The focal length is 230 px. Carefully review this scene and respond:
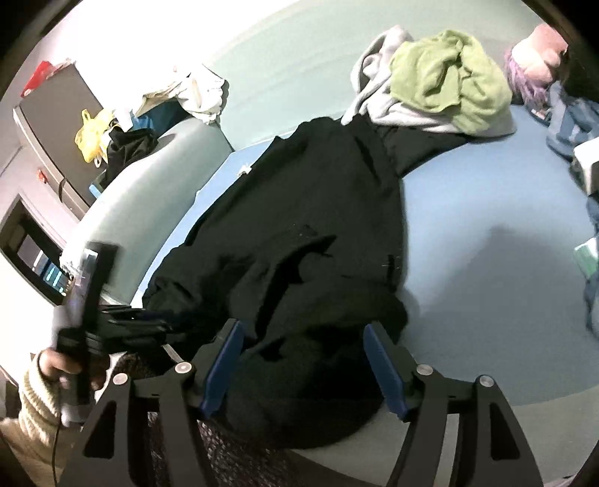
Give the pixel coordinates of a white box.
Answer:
(587, 161)

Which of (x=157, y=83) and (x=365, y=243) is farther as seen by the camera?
(x=157, y=83)

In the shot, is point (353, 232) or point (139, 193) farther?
point (139, 193)

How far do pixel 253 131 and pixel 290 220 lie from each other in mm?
492

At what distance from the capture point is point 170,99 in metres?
0.527

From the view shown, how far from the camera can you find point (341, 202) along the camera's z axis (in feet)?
0.887

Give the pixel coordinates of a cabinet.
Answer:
(56,123)

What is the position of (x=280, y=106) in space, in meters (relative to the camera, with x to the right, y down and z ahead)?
(-0.056, -0.417, 0.539)

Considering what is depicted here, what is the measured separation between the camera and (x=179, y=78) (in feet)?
1.529

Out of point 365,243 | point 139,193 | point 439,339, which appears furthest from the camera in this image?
point 139,193

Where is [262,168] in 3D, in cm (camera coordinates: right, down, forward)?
(-6.8, -15.6, 38.3)

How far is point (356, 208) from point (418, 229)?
0.076 metres

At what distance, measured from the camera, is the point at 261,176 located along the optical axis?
0.378 meters

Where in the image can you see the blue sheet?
(486, 269)

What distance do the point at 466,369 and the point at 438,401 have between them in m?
0.116

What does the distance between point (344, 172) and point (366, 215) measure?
0.086 metres

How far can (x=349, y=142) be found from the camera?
32.2 centimetres

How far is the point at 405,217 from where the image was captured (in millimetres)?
232

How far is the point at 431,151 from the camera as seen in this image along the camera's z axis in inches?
10.08

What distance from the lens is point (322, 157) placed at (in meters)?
0.339

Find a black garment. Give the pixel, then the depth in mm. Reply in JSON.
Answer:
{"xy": [318, 224], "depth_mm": 268}
